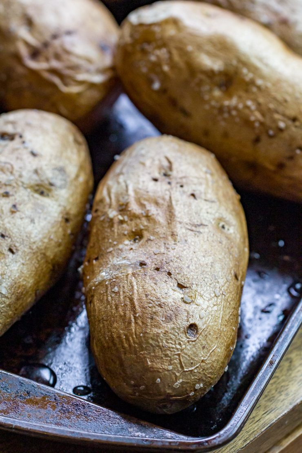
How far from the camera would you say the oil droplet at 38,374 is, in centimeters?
28.4 centimeters.
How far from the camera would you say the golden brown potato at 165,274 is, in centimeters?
27.3 centimeters.
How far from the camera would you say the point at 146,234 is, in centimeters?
28.7 centimeters.
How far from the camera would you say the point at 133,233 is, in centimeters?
29.1 centimeters.
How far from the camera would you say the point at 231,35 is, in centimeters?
33.5 centimeters.
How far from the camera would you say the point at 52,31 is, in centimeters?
35.6 centimeters.
